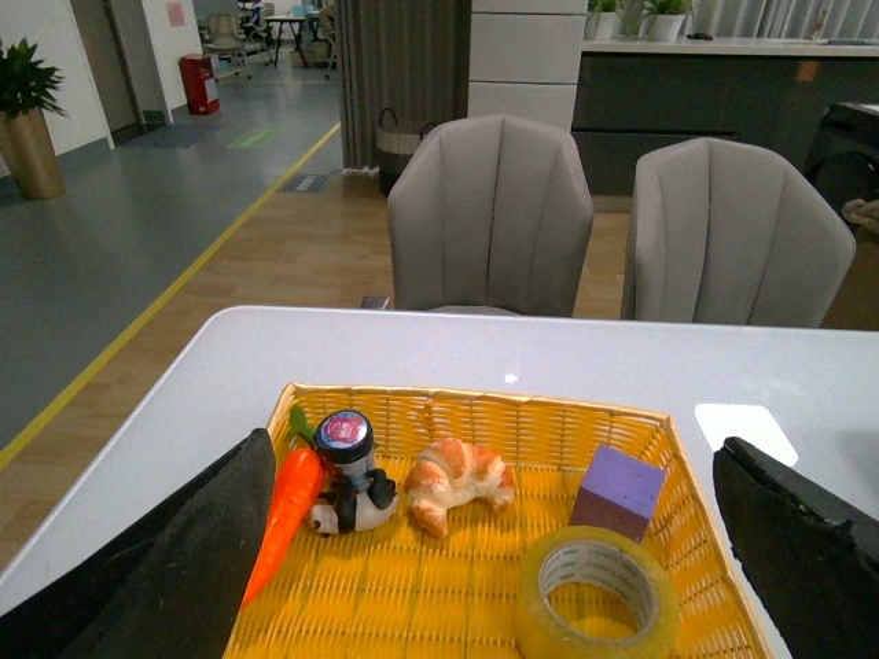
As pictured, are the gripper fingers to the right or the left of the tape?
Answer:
left
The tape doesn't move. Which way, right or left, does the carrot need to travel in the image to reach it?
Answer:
right
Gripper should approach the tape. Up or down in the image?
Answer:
down
